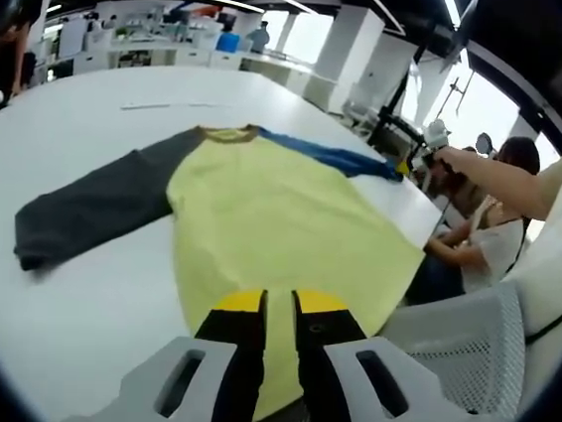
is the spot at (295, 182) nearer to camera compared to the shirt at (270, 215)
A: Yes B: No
B: No

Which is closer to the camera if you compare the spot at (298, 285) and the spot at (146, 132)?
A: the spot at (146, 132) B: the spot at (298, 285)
B: the spot at (298, 285)

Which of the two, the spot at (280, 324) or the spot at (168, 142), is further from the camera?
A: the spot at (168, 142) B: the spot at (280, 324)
A: the spot at (168, 142)

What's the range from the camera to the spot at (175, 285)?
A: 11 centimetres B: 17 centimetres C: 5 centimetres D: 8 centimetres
B: 17 centimetres

